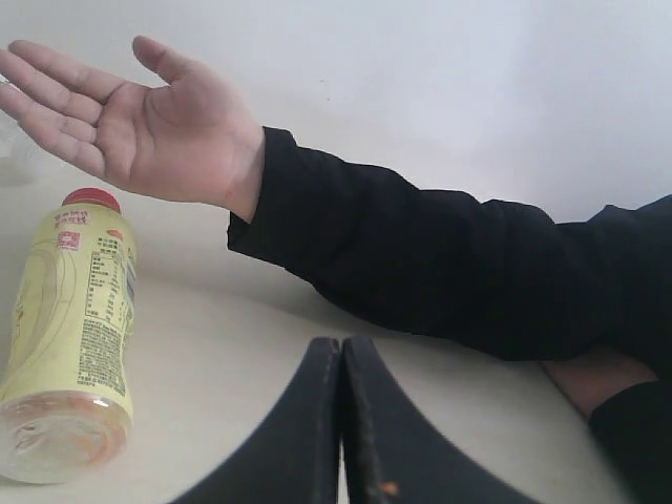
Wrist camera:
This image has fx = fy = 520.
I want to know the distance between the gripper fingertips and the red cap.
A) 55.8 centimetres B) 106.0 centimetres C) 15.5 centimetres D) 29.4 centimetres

D)

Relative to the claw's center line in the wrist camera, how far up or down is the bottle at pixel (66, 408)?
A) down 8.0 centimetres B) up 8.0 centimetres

A)

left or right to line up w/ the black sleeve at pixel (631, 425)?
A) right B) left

A)

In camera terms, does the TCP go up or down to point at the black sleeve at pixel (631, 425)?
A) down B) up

A)

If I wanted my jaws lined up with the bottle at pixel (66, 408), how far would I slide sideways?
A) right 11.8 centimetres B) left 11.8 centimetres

B)

